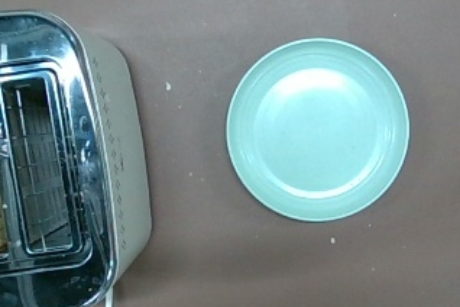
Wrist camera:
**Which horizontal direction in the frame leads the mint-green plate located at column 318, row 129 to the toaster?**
Left.

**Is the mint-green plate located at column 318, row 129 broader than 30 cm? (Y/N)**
N.

